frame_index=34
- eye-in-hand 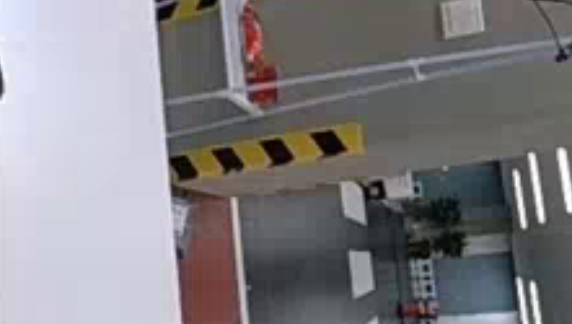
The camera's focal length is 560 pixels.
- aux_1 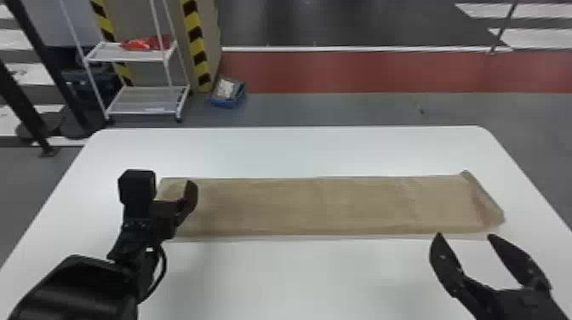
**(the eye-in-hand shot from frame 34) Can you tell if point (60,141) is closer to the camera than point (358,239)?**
Yes.

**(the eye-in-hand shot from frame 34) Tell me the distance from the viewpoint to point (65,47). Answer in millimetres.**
The z-distance from the camera to point (65,47) is 359 mm.

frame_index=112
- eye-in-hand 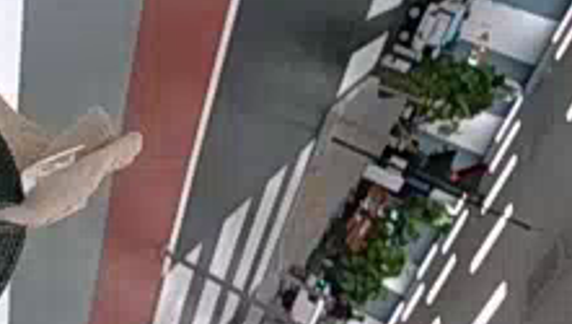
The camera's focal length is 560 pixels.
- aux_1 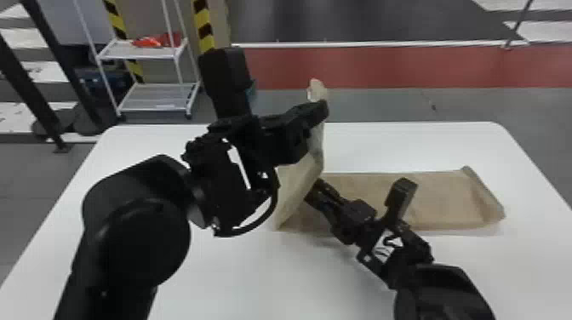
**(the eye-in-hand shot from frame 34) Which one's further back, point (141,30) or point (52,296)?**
Comparing point (52,296) and point (141,30), the more distant object is point (141,30).

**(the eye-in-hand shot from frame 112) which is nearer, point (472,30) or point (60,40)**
Comparing point (472,30) with point (60,40), the nearer to the camera is point (60,40).

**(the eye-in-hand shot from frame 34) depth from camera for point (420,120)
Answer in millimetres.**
The z-distance from the camera to point (420,120) is 1939 mm.

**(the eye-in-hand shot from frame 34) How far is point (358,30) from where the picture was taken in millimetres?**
Along the camera's viewing axis, point (358,30) is 2038 mm out.

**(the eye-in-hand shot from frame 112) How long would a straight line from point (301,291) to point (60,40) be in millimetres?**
The vector from point (301,291) to point (60,40) has a length of 6961 mm.

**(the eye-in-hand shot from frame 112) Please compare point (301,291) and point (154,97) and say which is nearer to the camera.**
Of point (154,97) and point (301,291), the one nearer the lens is point (154,97).

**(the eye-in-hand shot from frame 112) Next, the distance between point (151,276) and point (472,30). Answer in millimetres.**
The direct distance between point (151,276) and point (472,30) works out to 13585 mm.

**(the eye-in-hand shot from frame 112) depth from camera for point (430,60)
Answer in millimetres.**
The distance between the lens and point (430,60) is 9642 mm.

